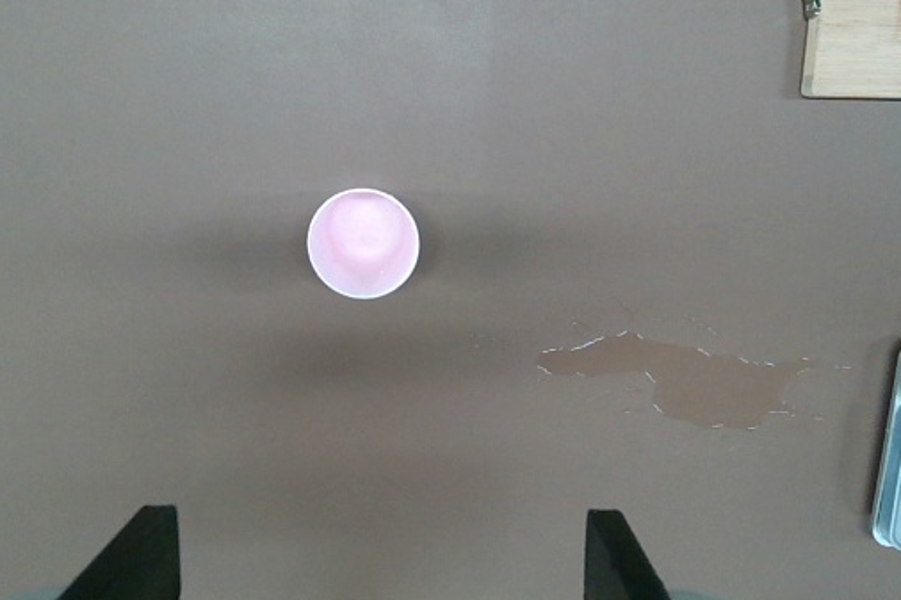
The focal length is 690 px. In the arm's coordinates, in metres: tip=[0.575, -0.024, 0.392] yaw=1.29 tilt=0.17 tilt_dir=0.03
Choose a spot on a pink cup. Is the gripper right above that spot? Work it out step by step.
Pink cup: pixel (362, 243)
Where the gripper would land: (388, 219)
Offset right in the picture ~ -0.022 m
Offset up in the picture ~ -0.019 m
Picture right, in the arm's axes = (cos(yaw), sin(yaw)) = (cos(1.29), sin(1.29)) = (0.277, 0.961)
Picture up, in the arm's axes = (-sin(yaw), cos(yaw)) = (-0.961, 0.277)
Move = offset right * picture right + offset up * picture up = -0.022 * (0.277, 0.961) + (-0.019) * (-0.961, 0.277) = (0.012, -0.026) m
Goal = tip + move = (0.575, -0.024) + (0.012, -0.026) = (0.587, -0.050) m
Distance to move = sqrt(0.012**2 + (-0.026)**2) = 0.029 m
Lined up (within 0.02 m)? 0.029 >= 0.02, so no
